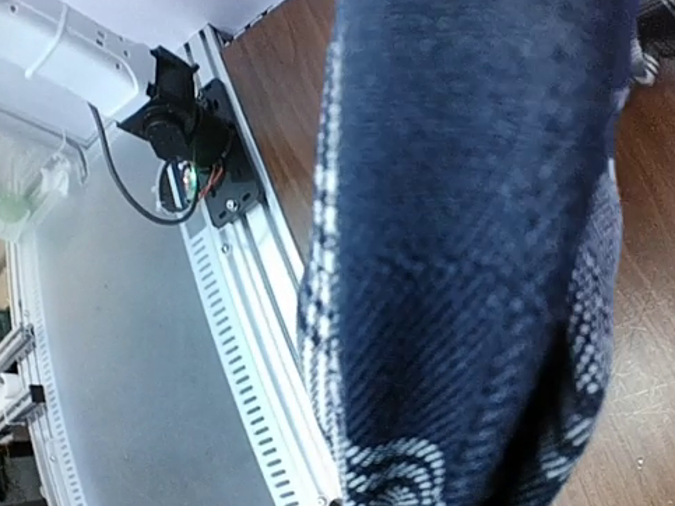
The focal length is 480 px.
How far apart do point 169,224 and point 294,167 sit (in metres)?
0.180

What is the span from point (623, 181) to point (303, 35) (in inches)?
15.18

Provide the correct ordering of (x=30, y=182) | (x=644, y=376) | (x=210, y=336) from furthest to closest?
(x=30, y=182) > (x=210, y=336) > (x=644, y=376)

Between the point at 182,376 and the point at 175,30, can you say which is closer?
the point at 182,376

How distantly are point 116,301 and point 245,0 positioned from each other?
0.448 m

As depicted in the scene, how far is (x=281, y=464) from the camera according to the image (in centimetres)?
41.6

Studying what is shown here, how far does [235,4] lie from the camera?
1.976ft

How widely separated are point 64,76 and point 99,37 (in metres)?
0.045

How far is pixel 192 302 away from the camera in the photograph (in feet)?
1.666

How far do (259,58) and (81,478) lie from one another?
24.24 inches

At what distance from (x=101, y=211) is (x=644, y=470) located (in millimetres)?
709

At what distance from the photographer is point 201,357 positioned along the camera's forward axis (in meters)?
0.485

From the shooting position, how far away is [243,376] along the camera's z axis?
17.95 inches

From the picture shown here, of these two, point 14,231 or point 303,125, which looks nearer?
point 303,125

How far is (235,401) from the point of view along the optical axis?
17.88 inches

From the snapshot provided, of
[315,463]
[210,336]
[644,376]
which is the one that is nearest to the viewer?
[644,376]

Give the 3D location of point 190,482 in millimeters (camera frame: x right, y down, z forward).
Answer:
(-162, 250, 460)

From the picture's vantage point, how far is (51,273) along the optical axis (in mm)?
670

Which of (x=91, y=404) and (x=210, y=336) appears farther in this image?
(x=91, y=404)

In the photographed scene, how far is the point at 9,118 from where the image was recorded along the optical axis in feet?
1.947

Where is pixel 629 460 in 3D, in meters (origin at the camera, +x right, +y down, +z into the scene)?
(0.219, 0.155, 0.285)

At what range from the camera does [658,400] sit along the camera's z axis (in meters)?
0.285

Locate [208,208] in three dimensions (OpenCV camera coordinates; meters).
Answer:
(-0.143, -0.049, 0.514)
